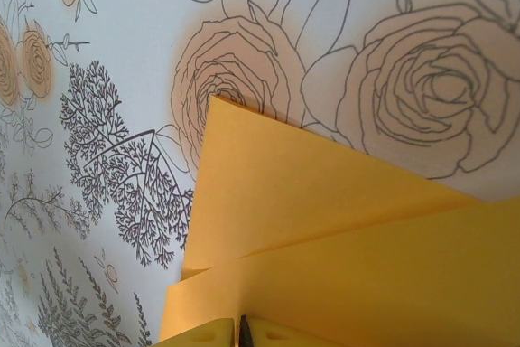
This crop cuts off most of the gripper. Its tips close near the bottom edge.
- Which direction, left or right, aligns the end effector with the sheet at (x=82, y=83)?
= left
- Approach-axis distance from fingertips to the sheet at (x=82, y=83), please. Answer in cm. Leave out the unit.
= 5.8
- On the wrist camera, does the arm need to shift up or down to be pointed dead at the paper at (x=276, y=185)?
= up
- Up-down offset from the TCP line to the sheet at (x=82, y=83), per the wrist camera? Answer in cm. Leave out the unit. Positive means up.
= 5.6
- Find the depth of the paper at (x=276, y=185). Answer in cm. Leave out the unit.
= 7.6
